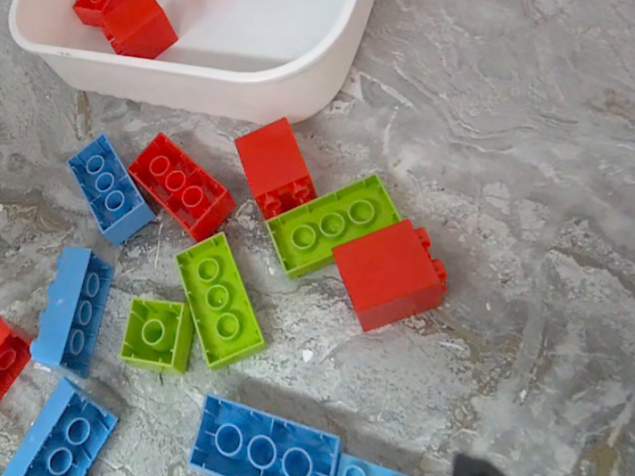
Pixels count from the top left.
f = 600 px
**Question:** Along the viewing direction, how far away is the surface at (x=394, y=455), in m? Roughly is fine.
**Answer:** approx. 0.30 metres

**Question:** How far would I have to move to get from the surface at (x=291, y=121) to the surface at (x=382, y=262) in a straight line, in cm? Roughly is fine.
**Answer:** approx. 11 centimetres

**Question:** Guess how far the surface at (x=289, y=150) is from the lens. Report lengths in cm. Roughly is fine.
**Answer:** approx. 33 centimetres

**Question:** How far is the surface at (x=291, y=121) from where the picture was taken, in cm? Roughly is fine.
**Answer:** approx. 36 centimetres

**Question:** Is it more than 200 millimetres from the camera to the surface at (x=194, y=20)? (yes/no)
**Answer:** yes

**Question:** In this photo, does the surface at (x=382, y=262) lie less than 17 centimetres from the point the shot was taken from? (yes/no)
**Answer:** no

